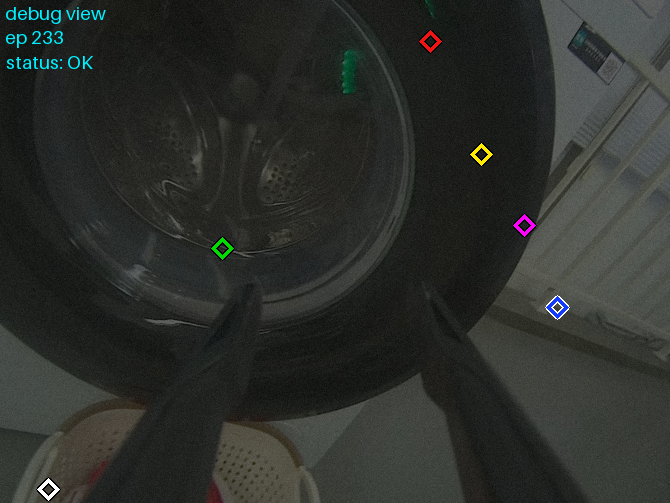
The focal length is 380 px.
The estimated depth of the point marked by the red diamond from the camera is 0.294 meters.
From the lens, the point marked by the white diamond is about 0.381 meters away.
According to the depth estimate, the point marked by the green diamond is 0.429 meters from the camera.
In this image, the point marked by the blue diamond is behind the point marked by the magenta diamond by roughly 1.611 meters.
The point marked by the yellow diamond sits 0.324 meters from the camera.
